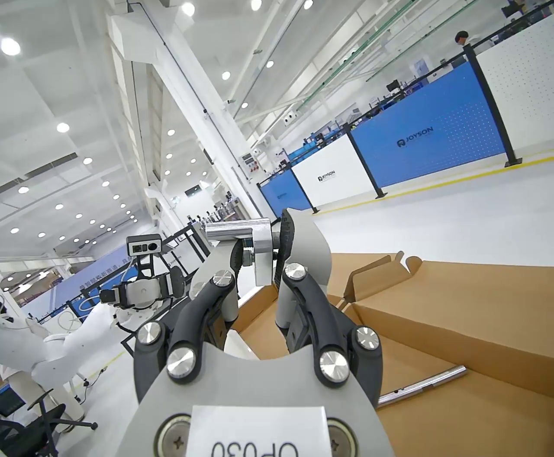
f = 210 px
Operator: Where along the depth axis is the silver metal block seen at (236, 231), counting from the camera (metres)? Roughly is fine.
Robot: 0.1
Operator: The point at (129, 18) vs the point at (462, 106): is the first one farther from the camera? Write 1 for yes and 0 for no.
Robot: 1
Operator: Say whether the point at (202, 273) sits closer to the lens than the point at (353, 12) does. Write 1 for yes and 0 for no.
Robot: 1
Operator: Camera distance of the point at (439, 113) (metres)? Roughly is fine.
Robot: 1.9
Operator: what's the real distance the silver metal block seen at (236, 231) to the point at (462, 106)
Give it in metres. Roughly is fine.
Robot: 2.7
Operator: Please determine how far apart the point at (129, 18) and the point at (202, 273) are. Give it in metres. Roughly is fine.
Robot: 3.5
